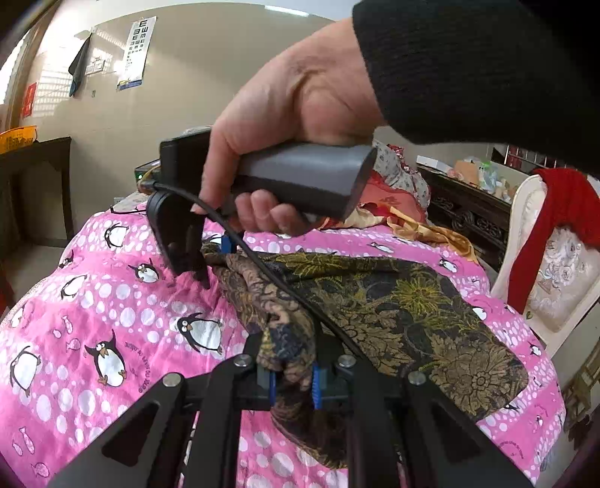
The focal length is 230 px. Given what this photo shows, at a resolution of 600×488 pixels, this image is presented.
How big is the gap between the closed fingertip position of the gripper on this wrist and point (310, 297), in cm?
15.6

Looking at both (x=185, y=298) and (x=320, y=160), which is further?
(x=185, y=298)

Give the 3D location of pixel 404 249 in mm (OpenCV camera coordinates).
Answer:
(227, -14, 418)

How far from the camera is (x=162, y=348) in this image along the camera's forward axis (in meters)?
0.185

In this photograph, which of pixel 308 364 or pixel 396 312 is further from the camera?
pixel 396 312

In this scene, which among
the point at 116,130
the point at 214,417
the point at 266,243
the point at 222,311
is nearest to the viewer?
the point at 214,417

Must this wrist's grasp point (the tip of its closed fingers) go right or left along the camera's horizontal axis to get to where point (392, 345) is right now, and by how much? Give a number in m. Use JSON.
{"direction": "right", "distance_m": 0.119}

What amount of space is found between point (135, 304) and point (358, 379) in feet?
0.791

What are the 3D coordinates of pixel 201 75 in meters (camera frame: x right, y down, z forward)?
(-0.480, -0.985, 0.896)

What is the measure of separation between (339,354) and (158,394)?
68 millimetres

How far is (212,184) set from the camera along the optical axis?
12.7 cm

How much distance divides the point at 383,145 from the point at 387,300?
1014 mm

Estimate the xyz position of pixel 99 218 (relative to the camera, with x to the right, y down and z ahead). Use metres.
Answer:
(-0.349, -0.069, 0.312)

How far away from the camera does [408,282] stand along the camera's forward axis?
0.328 meters

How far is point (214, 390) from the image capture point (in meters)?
0.061

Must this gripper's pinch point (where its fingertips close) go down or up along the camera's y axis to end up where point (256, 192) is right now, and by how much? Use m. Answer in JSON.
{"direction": "up", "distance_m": 0.072}

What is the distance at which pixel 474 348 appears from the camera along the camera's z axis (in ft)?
0.744

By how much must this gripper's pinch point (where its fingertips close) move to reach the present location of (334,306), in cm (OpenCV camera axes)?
(5.5, 2.7, 14.7)

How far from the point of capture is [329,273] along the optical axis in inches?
12.35

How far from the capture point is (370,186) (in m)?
0.968

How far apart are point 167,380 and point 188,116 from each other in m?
1.340

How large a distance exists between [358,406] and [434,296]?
1.092 ft

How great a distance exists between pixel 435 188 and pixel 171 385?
5.073 feet

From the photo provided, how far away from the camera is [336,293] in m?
0.298

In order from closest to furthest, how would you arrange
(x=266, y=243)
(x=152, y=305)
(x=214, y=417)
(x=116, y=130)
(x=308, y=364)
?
(x=214, y=417) → (x=308, y=364) → (x=152, y=305) → (x=266, y=243) → (x=116, y=130)

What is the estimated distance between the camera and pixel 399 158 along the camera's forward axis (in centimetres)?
106.4

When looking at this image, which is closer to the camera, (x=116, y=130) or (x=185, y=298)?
(x=185, y=298)
